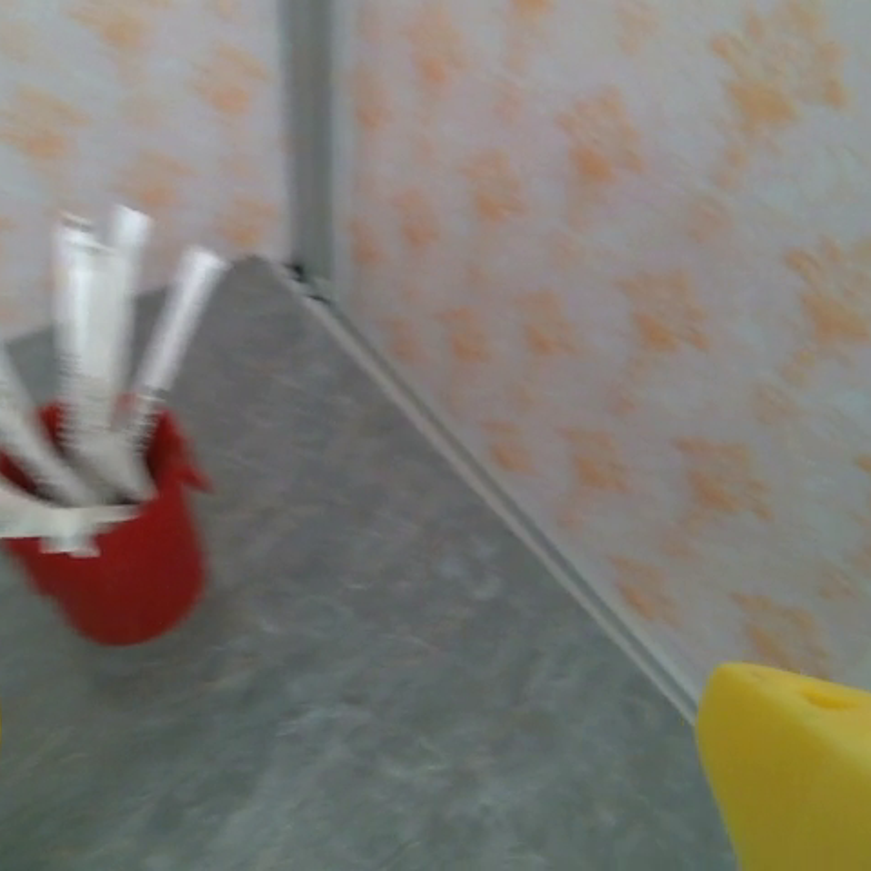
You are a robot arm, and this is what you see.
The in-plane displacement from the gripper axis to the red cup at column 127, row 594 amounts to 4.5 inches left and 6.6 inches down.
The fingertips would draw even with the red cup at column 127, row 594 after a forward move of 9.0 inches.
